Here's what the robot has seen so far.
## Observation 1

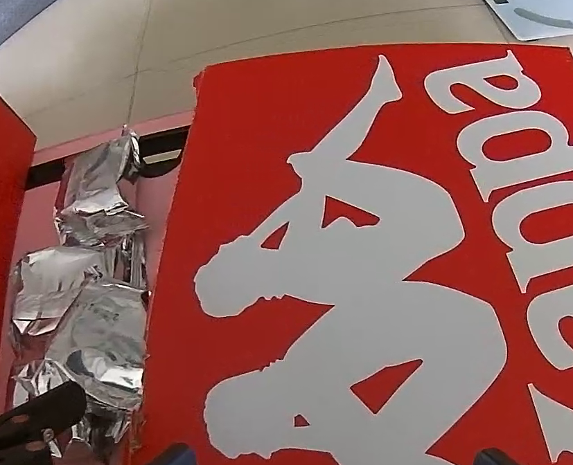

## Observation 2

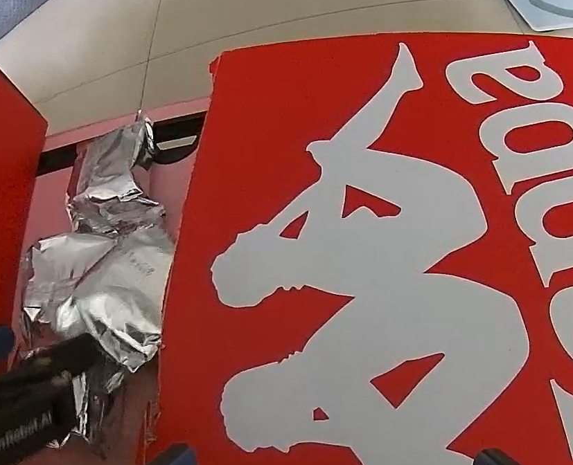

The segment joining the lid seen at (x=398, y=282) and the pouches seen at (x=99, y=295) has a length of 15.1 cm.
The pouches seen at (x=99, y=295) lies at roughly 25.6 cm from the camera.
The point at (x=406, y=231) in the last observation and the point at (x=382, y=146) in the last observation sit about 5.2 cm from each other.
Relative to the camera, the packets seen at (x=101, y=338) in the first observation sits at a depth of 24.5 cm.
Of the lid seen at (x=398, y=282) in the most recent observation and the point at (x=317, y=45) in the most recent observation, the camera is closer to the lid seen at (x=398, y=282) in the most recent observation.
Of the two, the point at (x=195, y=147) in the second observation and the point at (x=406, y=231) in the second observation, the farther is the point at (x=195, y=147) in the second observation.
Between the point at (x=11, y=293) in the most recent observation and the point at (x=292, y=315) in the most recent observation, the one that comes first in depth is the point at (x=292, y=315) in the most recent observation.
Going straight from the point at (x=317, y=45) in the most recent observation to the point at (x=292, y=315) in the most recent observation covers 17.8 cm.
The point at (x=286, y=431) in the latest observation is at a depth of 20.6 cm.
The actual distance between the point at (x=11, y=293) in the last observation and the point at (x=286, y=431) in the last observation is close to 24.0 cm.
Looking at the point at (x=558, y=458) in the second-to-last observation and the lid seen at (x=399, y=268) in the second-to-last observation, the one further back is the lid seen at (x=399, y=268) in the second-to-last observation.
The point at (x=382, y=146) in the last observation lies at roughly 26.4 cm from the camera.
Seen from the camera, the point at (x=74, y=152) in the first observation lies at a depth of 39.3 cm.
